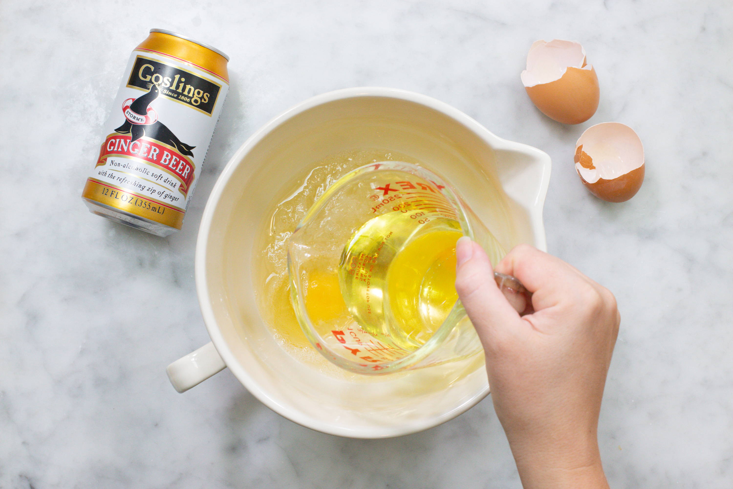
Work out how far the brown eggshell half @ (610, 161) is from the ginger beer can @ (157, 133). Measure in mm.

285

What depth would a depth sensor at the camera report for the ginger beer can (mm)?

338

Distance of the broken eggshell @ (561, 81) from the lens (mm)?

370

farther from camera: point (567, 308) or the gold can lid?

gold can lid

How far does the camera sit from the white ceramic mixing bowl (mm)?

346

